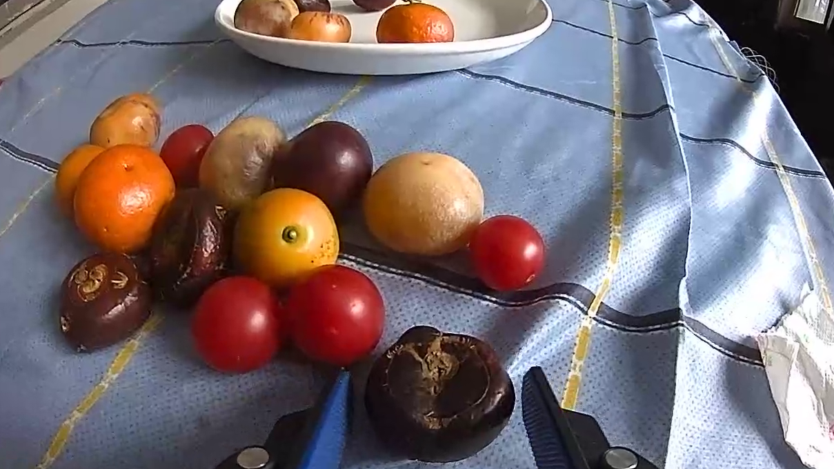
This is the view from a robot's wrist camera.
How wide is the dark brown wrinkled fruit at column 438, row 396, for grasping purposes (cm)? Leave out the unit.
4.1
Could you check which is nearer to the camera, the dark brown wrinkled fruit at column 438, row 396 or the blue cloth at column 661, row 168?
dark brown wrinkled fruit
Depth estimate for the white oval plate at column 499, row 16, please. Use cm. Leave out the unit.
31.1
